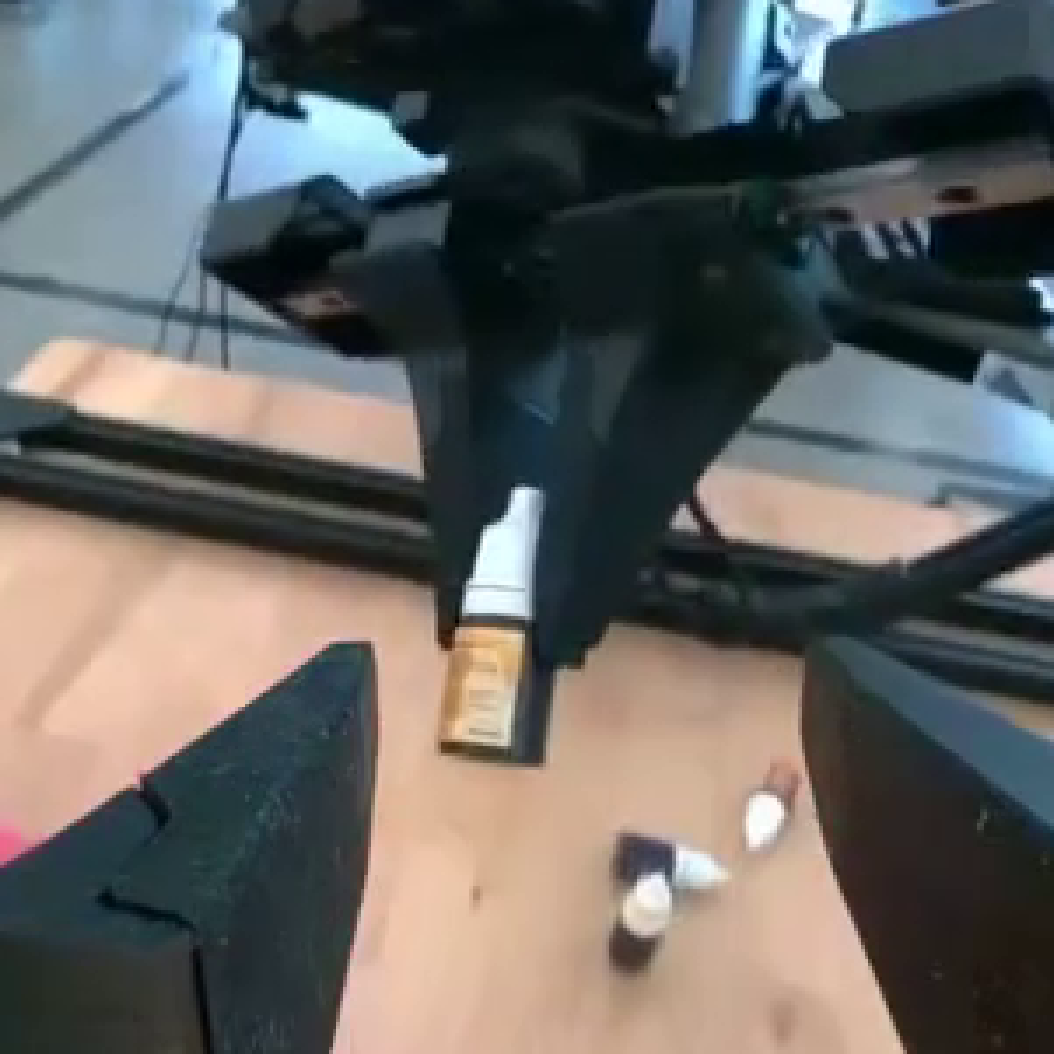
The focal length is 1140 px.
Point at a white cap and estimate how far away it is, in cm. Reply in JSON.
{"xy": [495, 593], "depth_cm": 19.8}
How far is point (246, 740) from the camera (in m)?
0.08
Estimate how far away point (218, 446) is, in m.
0.68
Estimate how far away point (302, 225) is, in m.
0.24
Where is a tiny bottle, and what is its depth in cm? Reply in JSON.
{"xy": [495, 702], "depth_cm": 19.1}
